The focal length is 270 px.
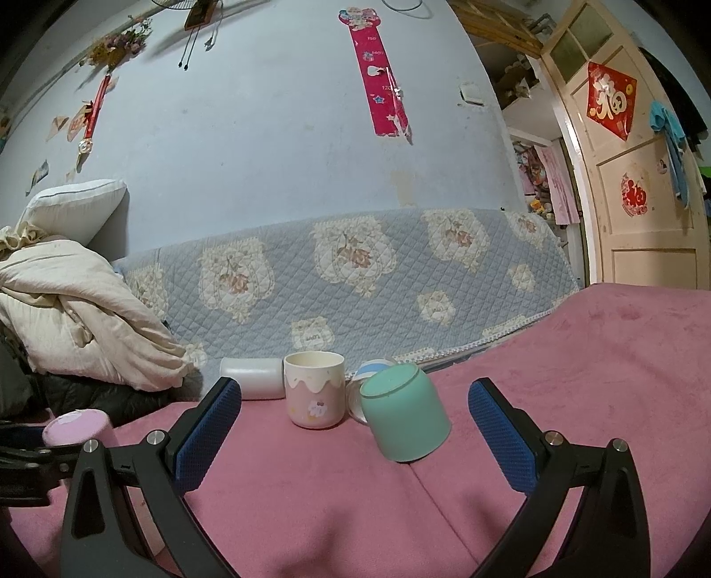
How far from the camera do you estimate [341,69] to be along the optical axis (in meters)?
0.695

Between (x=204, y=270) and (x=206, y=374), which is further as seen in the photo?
(x=204, y=270)

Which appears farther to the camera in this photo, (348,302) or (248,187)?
(248,187)

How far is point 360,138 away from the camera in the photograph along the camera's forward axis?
2.375ft

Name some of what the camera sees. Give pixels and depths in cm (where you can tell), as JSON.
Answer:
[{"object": "upright pink-cream mug", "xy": [313, 389], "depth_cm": 32.6}, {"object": "blue-white cup", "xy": [371, 371]}, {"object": "quilted grey cover", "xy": [355, 275], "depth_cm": 62.9}, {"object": "mint green cup", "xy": [404, 418], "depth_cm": 26.0}]

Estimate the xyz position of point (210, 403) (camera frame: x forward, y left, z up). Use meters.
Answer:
(0.083, 0.052, -0.037)

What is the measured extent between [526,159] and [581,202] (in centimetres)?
88.2

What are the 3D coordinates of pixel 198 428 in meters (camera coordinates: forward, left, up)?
(0.070, 0.050, -0.041)

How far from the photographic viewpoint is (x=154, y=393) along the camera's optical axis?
0.372 metres

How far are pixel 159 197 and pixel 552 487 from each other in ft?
3.122

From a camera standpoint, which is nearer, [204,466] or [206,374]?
[204,466]

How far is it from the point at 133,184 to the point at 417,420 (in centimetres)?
100.1

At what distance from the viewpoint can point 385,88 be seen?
722 millimetres

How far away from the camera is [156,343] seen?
41.3 cm

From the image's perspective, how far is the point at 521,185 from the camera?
81.8 cm

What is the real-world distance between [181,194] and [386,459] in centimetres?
83.5

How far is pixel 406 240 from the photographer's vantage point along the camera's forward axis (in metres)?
0.664

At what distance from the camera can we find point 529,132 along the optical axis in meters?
2.158
